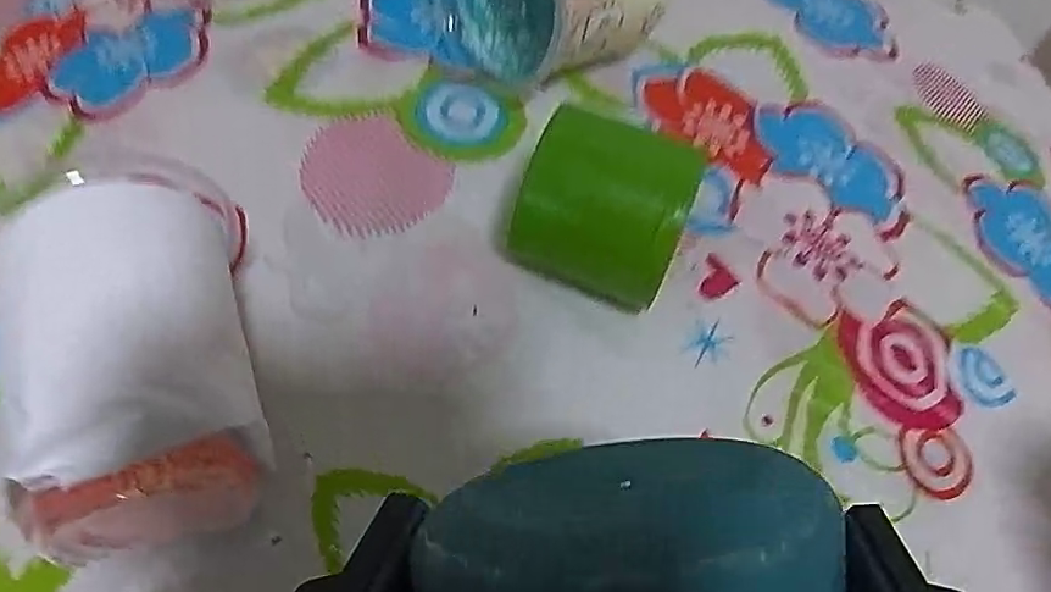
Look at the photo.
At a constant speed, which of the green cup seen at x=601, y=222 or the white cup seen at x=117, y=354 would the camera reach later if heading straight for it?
the green cup
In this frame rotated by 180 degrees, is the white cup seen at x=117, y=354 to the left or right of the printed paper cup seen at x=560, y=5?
right
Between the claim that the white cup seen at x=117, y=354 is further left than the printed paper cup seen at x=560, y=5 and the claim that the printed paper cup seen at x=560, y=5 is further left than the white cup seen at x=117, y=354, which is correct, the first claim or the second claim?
the first claim
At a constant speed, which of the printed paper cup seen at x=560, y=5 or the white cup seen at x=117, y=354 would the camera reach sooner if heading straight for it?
the white cup
